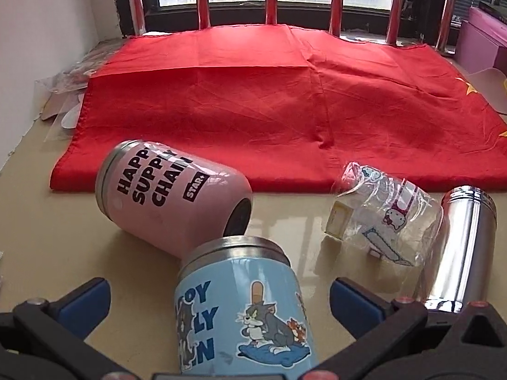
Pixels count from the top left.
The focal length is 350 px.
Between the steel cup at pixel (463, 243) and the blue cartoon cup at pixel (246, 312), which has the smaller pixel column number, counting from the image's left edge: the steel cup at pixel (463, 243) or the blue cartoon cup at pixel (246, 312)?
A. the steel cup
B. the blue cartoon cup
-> B
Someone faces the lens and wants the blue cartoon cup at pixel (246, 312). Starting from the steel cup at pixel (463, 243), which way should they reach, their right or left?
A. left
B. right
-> B
